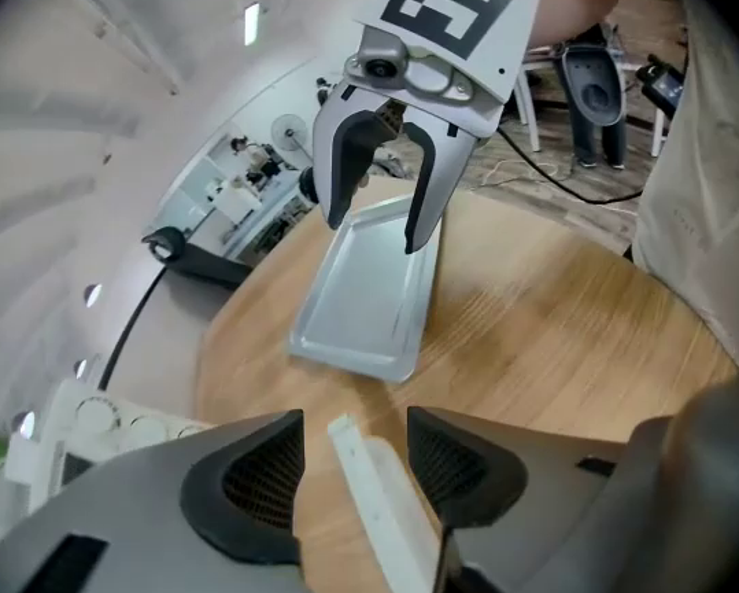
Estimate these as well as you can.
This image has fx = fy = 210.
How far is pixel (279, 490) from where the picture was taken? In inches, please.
2.2 inches
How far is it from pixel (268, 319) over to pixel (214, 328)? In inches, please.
13.8 inches
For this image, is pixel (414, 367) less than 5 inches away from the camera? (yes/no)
no
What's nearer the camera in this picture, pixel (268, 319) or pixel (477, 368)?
pixel (477, 368)
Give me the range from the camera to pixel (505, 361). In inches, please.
6.3 inches
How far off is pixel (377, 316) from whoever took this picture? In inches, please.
10.3 inches
